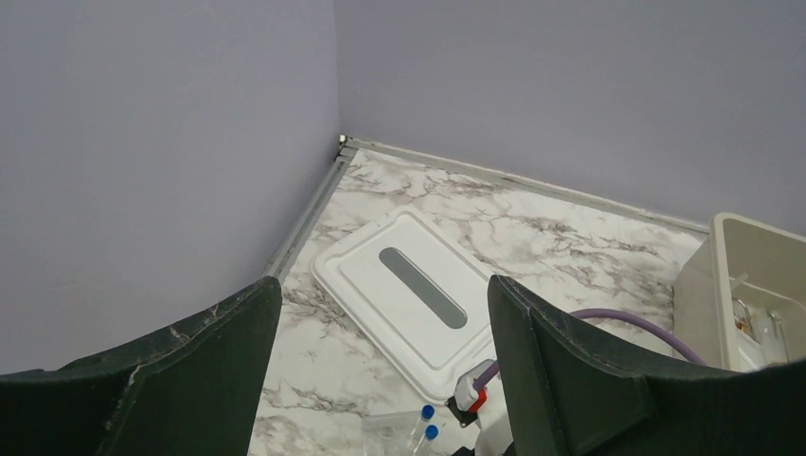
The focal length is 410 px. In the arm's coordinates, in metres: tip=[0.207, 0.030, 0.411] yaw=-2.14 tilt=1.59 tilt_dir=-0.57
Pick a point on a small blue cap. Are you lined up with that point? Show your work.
Small blue cap: pixel (431, 431)
Spot straight below the gripper: below the image
Offset right in the image ≈ 0.064 m
Offset up in the image ≈ 0.037 m
Image right, in the arm's axes = (cos(yaw), sin(yaw)) = (cos(-2.14), sin(-2.14)) = (-0.539, -0.842)
Image up, in the arm's axes = (-sin(yaw), cos(yaw)) = (0.842, -0.539)
Move = offset right × image right + offset up × image up = 0.064 × (-0.539, -0.842) + 0.037 × (0.842, -0.539) = (-0.003, -0.074) m
Goal = tip + move = (0.207, 0.030) + (-0.003, -0.074) = (0.204, -0.044) m
Distance to move = √((-0.003)² + (-0.074)²) = 0.074 m
Lined up (within 0.02 m)? 0.074 ≥ 0.02, so no
